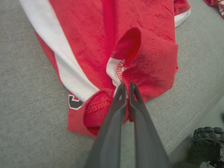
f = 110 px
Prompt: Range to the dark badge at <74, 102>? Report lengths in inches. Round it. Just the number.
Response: 4

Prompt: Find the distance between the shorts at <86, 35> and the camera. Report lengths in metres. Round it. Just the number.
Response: 0.11

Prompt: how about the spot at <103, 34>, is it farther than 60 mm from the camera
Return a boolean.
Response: True

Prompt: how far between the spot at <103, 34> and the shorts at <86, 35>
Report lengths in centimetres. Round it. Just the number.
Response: 2

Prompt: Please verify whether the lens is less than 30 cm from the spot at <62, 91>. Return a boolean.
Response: True

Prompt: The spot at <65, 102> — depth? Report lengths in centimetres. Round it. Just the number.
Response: 11

